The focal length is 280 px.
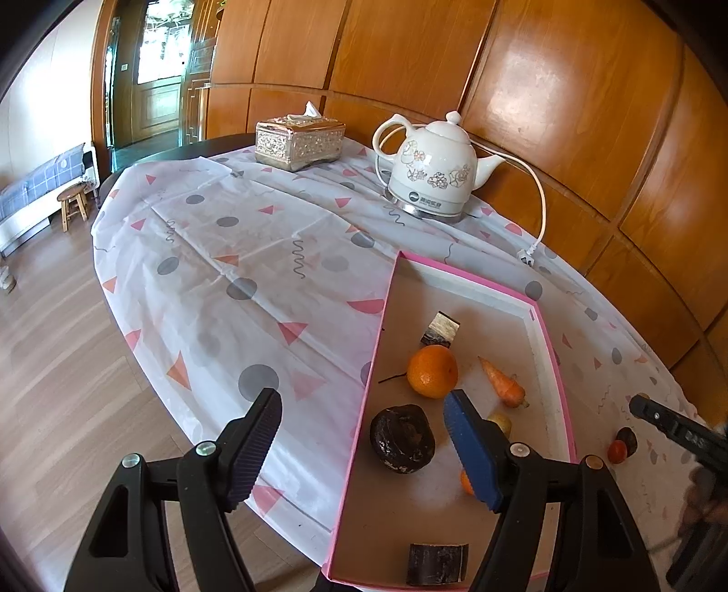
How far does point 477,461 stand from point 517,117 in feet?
1.881

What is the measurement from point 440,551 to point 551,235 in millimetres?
560

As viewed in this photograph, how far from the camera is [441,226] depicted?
0.416m

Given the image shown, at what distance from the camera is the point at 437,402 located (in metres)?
0.206

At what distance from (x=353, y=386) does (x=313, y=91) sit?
0.773m

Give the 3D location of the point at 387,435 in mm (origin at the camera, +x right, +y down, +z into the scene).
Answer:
(15, 68, 151)

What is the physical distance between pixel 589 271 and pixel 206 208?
2.271 feet

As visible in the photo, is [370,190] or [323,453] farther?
[370,190]

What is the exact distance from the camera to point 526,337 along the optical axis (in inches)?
11.24

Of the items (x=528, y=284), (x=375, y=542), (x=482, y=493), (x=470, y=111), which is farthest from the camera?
(x=470, y=111)

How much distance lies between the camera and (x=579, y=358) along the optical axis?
0.983ft

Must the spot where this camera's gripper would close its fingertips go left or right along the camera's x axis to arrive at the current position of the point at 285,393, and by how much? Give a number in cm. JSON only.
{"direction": "left", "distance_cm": 5.4}

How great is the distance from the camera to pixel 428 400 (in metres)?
0.206

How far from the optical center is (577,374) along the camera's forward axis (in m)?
0.276

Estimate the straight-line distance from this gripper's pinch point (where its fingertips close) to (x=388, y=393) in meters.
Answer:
0.079

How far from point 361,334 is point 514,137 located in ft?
1.593

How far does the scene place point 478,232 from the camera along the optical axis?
454mm

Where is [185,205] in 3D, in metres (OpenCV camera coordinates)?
(-0.259, -0.165, 0.329)

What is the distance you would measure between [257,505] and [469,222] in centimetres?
52.0

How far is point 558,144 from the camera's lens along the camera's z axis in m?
0.344

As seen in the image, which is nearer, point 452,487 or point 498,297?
point 452,487

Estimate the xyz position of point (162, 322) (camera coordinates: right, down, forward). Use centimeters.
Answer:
(-18.0, 0.5, 20.8)

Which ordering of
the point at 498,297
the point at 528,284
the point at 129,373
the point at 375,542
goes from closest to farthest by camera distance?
the point at 375,542, the point at 498,297, the point at 528,284, the point at 129,373

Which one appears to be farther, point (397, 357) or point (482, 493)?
point (397, 357)

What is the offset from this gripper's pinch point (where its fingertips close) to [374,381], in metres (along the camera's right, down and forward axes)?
(0.010, 0.014, 0.078)

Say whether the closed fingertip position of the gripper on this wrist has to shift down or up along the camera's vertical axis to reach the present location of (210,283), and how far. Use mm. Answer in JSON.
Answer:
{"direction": "up", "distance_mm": 67}

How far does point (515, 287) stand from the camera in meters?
0.355
